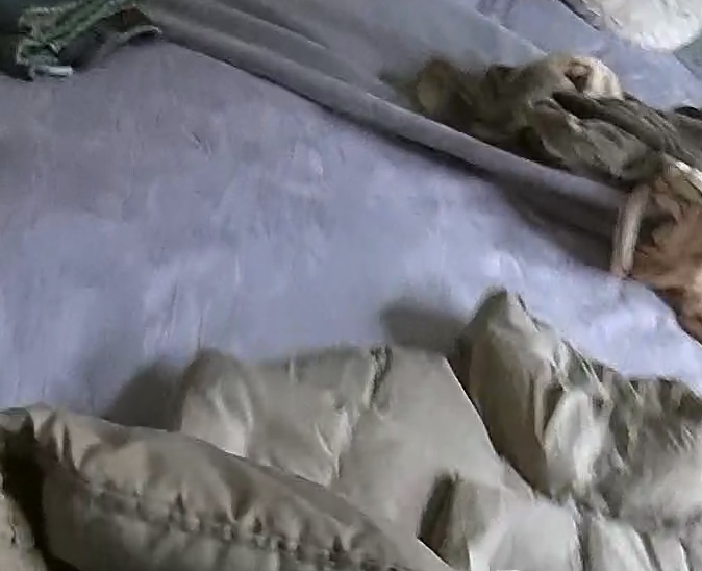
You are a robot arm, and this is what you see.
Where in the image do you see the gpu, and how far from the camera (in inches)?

No gpu in view, so I can't say.

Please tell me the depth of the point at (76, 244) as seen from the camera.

16.9 in.

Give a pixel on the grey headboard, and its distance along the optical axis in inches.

This image doesn't seem to have a grey headboard in it.

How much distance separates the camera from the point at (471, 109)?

27.2 in.

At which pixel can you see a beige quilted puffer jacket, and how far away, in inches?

(599, 506), 15.9 in

